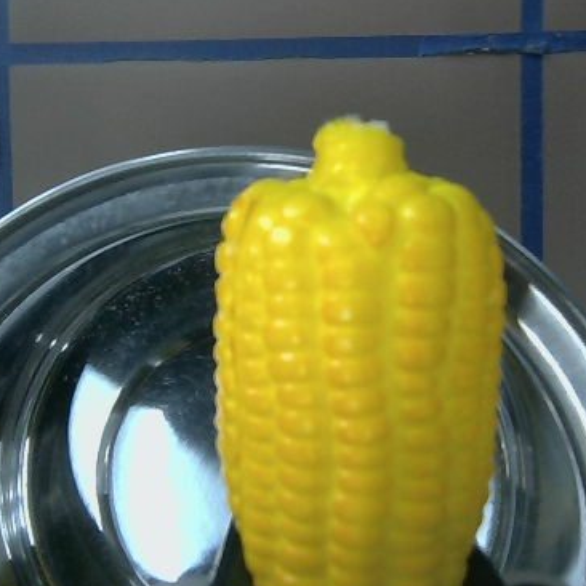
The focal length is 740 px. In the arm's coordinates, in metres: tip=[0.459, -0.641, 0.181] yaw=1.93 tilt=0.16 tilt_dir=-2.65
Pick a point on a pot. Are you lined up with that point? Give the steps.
Pot: pixel (24, 471)
Spot straight below the gripper: (342, 542)
Offset right in the image ≈ -0.112 m
Offset up in the image ≈ -0.006 m (measured parallel to the ground, though from here the point appears above the landing spot)
Image right, in the arm's axes = (cos(yaw), sin(yaw)) = (cos(1.93), sin(1.93)) = (-0.352, 0.936)
Image up, in the arm's axes = (-sin(yaw), cos(yaw)) = (-0.936, -0.352)
Move = offset right × image right + offset up × image up = -0.112 × (-0.352, 0.936) + (-0.006) × (-0.936, -0.352) = (0.045, -0.103) m
New position = tip + move = (0.459, -0.641) + (0.045, -0.103) = (0.504, -0.744) m
Length of the move = √(0.045² + (-0.103)²) = 0.112 m
Lined up (within 0.02 m)? 0.112 ≥ 0.02, so no
